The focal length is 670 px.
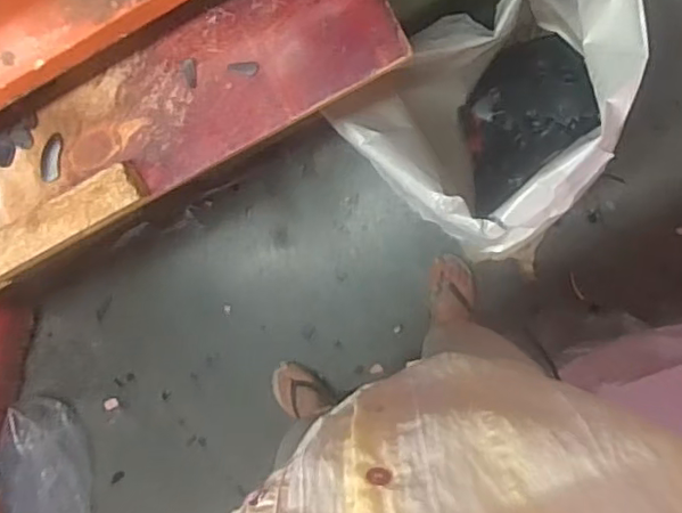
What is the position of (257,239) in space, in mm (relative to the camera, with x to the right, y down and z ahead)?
(-175, -37, 1431)

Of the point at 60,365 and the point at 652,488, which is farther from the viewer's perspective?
the point at 60,365

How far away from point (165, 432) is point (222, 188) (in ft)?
1.80

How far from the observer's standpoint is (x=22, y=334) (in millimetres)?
1491

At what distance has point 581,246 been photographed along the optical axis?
133.8 centimetres

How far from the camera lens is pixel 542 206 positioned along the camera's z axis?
0.80m

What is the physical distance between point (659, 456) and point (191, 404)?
1.33 m

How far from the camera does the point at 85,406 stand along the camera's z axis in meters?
1.51

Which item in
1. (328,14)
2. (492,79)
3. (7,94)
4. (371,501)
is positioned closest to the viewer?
(371,501)

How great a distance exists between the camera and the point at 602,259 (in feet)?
4.38

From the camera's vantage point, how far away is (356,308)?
4.611 ft

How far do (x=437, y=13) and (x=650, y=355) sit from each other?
72.8 centimetres

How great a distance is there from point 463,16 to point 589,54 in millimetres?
162

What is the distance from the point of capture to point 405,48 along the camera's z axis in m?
0.48

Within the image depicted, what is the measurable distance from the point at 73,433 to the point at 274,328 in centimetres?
49.7

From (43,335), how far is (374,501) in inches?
54.30

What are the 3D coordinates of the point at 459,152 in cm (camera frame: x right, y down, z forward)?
(21.9, -19.3, 121.7)

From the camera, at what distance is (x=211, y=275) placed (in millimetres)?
1458

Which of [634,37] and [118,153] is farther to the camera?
[634,37]

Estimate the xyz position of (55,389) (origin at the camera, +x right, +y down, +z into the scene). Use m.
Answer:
(-0.621, 0.287, 1.503)

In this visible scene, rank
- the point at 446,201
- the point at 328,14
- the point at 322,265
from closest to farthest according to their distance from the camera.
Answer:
1. the point at 328,14
2. the point at 446,201
3. the point at 322,265

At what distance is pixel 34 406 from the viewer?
145.7 centimetres

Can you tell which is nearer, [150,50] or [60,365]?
[150,50]
